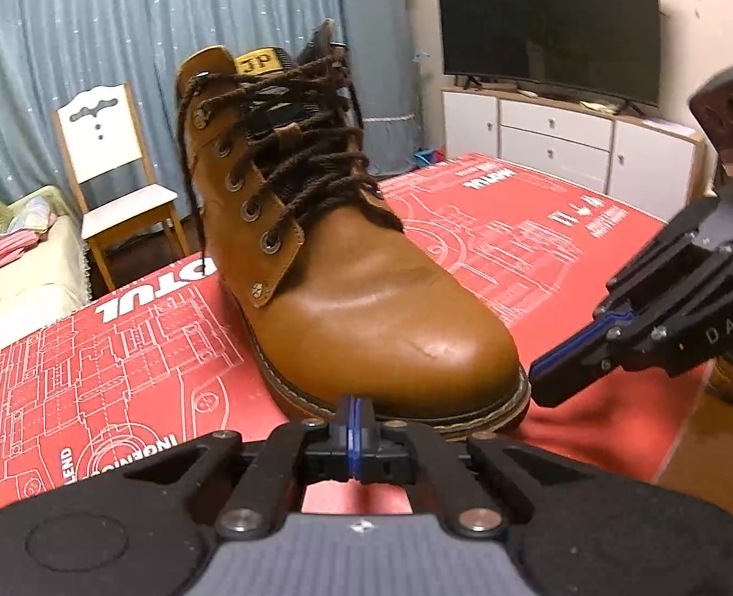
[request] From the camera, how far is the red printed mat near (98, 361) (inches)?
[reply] The camera is 9.8 in from the red printed mat near (98, 361).
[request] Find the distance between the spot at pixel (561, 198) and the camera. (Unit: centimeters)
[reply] About 41.4 cm from the camera.
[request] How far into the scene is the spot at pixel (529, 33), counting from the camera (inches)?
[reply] That's 60.7 in.
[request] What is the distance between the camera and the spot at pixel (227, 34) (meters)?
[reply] That's 1.934 m.
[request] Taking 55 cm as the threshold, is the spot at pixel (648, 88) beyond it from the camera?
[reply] Yep
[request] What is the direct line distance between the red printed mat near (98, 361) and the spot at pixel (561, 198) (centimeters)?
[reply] About 47.5 cm, straight-line.
